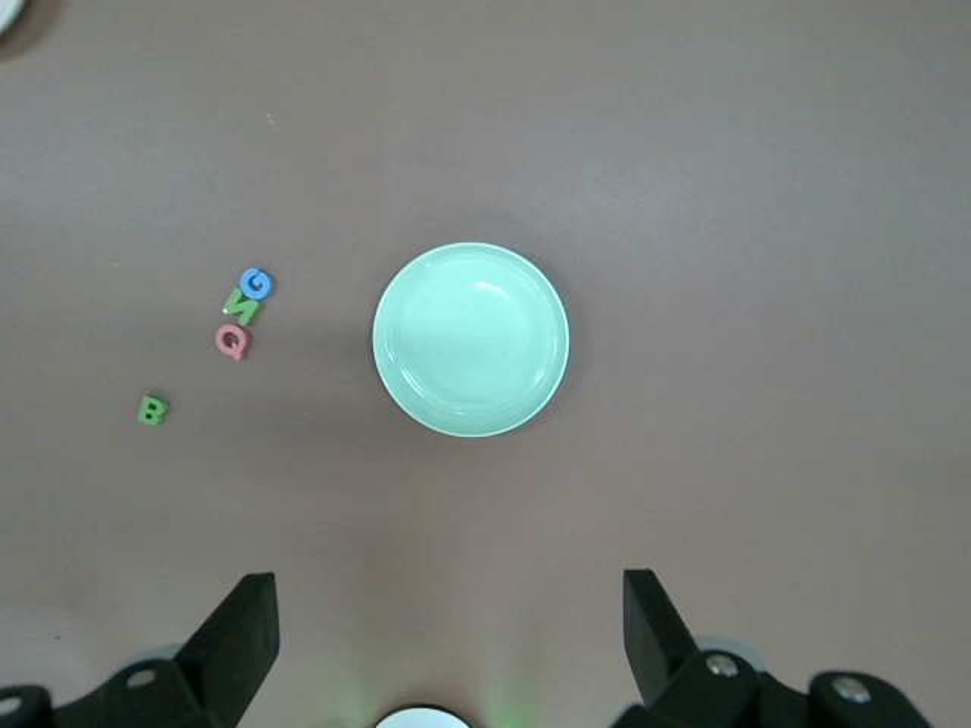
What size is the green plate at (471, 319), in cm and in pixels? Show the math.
Physical size ≈ 19.9 cm
Edges: (373, 339), (568, 339)
Apparent size = 568 - 373 = 195 px
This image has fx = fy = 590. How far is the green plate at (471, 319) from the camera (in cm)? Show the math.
Depth = focal length × physical size / apparent size = 590 × 19.9 / 195 = 60.2 cm
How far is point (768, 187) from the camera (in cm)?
57.9
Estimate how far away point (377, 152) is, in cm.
59.2
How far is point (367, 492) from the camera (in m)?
0.66
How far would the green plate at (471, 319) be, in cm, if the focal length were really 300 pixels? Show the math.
Depth = focal length × physical size / apparent size = 300 × 19.9 / 195 = 30.6 cm
